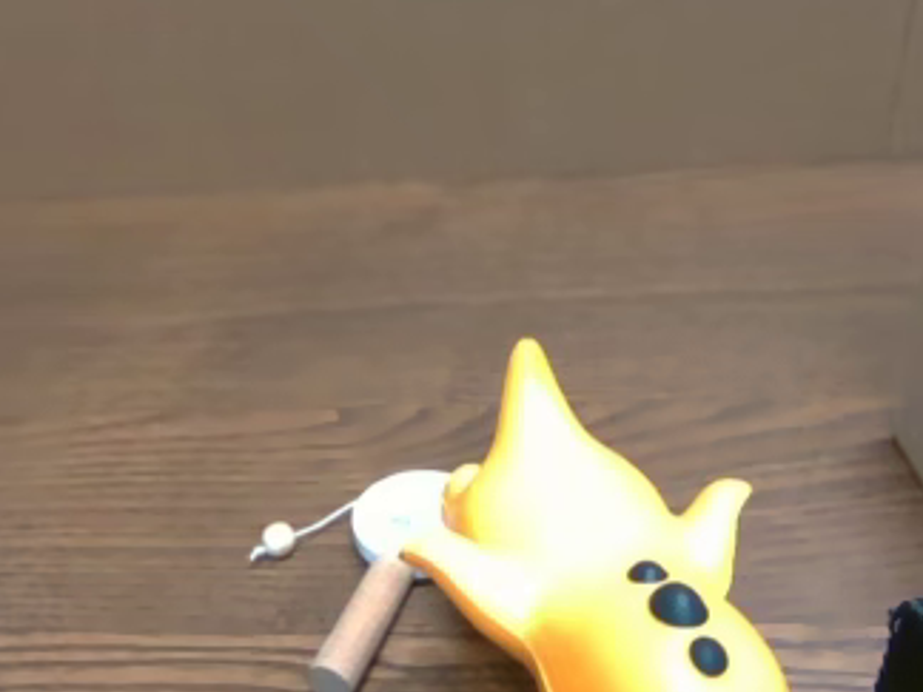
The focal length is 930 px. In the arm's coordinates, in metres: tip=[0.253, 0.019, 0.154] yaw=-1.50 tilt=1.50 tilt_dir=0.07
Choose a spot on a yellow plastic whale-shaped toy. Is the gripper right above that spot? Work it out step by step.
Yellow plastic whale-shaped toy: pixel (588, 573)
Where the gripper would land: below the picture
Error right in the picture ≈ 0.033 m
Error up in the picture ≈ 0.108 m
Picture right, in the arm's axes = (cos(yaw), sin(yaw)) = (cos(-1.50), sin(-1.50)) = (0.071, -0.997)
Picture up, in the arm's axes = (-sin(yaw), cos(yaw)) = (0.997, 0.071)
Move = error right × picture right + error up × picture up = 0.033 × (0.071, -0.997) + 0.108 × (0.997, 0.071) = (0.110, -0.025) m
Target = tip + move = (0.253, 0.019) + (0.110, -0.025) = (0.363, -0.006) m
Length of the move = √(0.110² + (-0.025)²) = 0.113 m
Lined up (within 0.02 m)? 0.113 ≥ 0.02, so no
